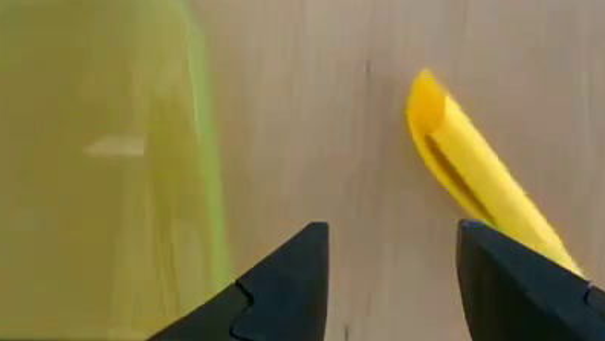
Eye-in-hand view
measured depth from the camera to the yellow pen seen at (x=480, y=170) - 13.9 centimetres
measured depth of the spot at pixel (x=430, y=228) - 15.2 centimetres
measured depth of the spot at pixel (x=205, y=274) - 15.9 centimetres
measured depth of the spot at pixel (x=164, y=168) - 15.6 centimetres
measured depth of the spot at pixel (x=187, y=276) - 16.0 centimetres
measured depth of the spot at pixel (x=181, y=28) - 15.1 centimetres
